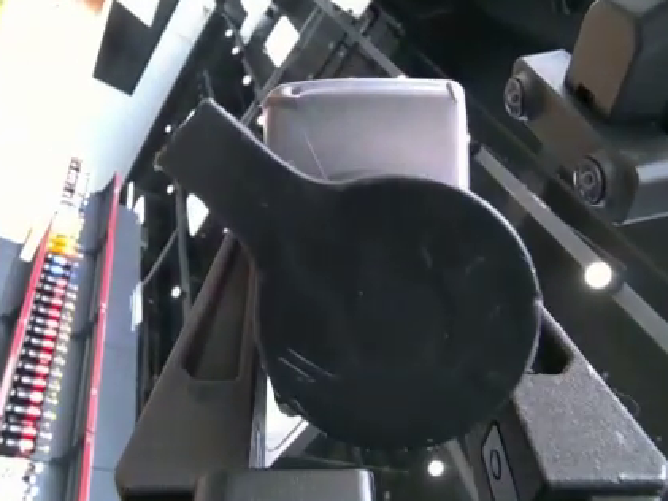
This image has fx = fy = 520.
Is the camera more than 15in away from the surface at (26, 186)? Yes.
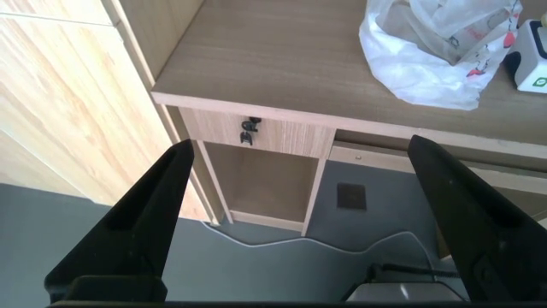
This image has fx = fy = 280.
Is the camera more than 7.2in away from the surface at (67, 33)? Yes.
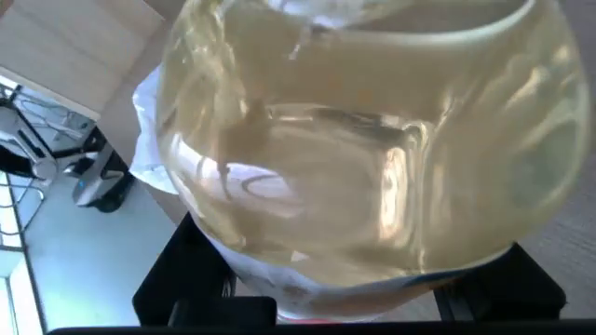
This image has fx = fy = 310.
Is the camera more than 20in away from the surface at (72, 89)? Yes.
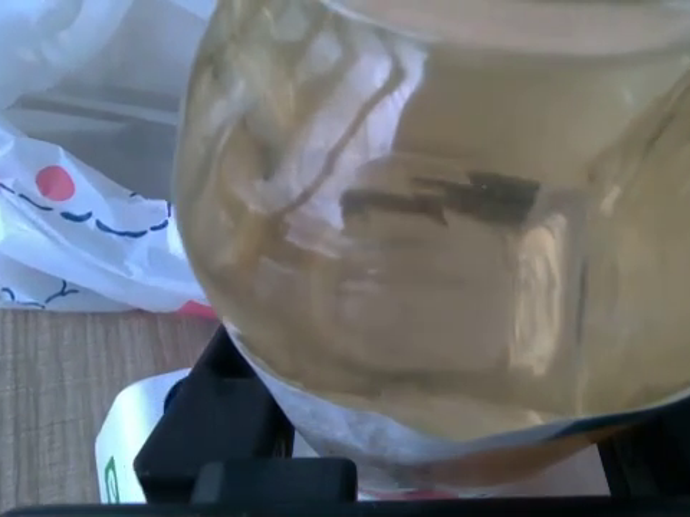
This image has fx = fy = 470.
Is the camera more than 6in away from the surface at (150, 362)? Yes.
